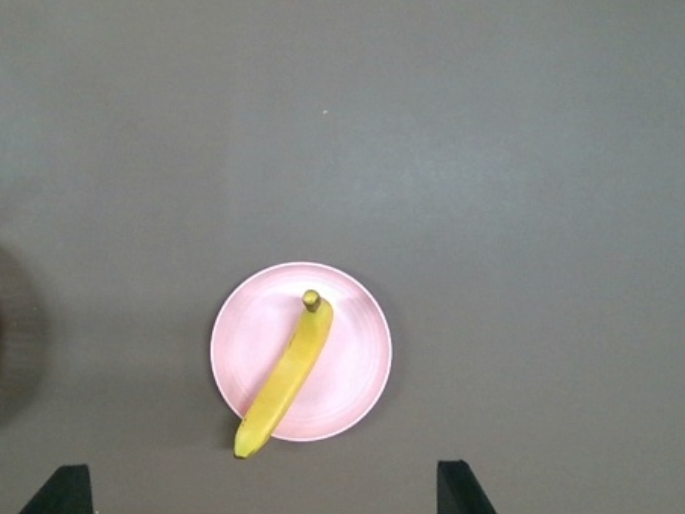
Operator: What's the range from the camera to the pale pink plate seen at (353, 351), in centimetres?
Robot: 65.7cm
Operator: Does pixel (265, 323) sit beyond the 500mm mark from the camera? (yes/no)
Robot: yes
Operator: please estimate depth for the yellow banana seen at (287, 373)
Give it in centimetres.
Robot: 62.2cm
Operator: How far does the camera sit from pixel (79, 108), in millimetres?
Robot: 638mm
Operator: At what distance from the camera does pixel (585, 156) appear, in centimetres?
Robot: 67.0cm
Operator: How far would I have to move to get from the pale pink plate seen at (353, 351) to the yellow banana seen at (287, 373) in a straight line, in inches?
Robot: 3.2in
